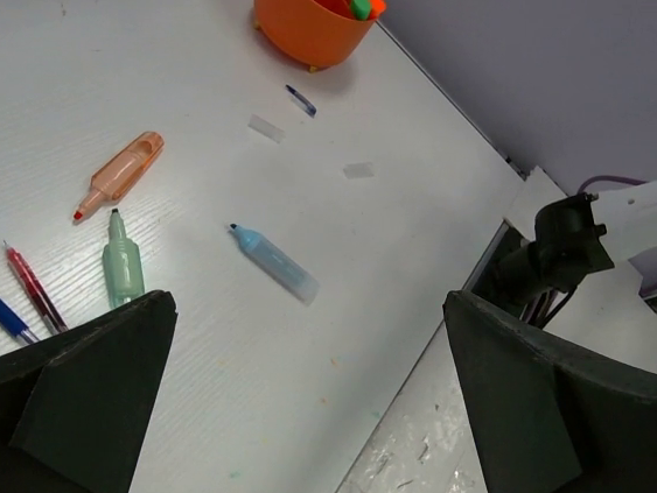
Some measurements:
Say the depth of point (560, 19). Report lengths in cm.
66.1

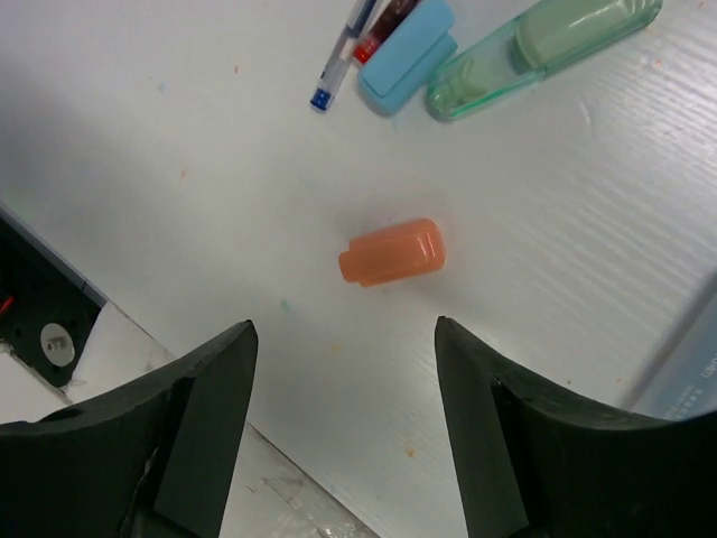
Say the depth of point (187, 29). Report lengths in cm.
22.5

